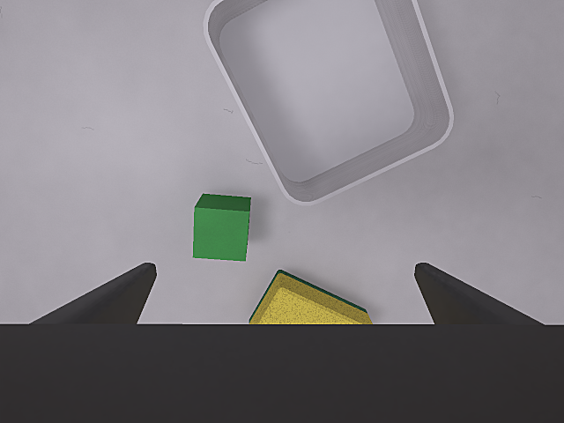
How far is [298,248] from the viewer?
0.32m

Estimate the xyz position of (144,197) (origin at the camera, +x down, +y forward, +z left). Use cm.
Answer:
(-1.1, 30.0, 10.8)

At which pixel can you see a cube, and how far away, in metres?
[221,227], 0.270 metres

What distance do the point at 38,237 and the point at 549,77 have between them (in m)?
0.41

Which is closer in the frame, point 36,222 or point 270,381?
point 270,381

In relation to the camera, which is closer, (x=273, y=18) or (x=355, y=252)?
(x=273, y=18)

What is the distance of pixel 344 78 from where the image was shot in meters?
0.28

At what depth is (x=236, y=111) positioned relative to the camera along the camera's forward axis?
283 millimetres

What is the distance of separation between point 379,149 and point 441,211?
81mm

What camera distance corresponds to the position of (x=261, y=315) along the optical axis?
305 millimetres

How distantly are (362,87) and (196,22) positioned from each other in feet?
0.41

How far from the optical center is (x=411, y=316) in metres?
0.34

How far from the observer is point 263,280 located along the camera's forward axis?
32.6 cm

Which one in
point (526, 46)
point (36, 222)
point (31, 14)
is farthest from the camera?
point (36, 222)

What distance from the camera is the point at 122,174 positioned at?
0.29 meters

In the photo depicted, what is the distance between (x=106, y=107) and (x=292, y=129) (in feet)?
0.45

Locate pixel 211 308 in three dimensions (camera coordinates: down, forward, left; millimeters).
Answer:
(85, 332, 61)

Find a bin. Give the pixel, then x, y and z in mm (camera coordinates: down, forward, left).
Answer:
[330,87], at (-90, 278, -36)

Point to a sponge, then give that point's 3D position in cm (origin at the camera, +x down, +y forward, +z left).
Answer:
(304, 305), at (7.3, 29.6, -1.7)

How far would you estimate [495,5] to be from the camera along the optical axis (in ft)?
0.89
